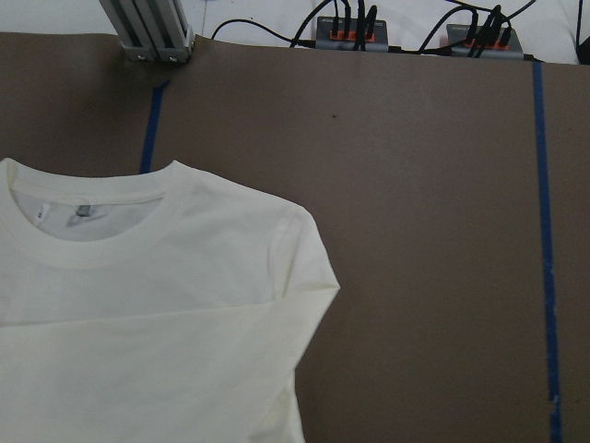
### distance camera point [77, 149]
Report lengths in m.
0.426 m.

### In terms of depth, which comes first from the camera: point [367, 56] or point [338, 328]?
Point [338, 328].

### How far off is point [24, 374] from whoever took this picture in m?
0.371 m.

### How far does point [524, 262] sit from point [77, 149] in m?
0.452 m.

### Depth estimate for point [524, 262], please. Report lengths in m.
0.409 m.

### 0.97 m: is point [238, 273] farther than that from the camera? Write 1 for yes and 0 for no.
0

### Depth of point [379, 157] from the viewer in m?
0.433 m.

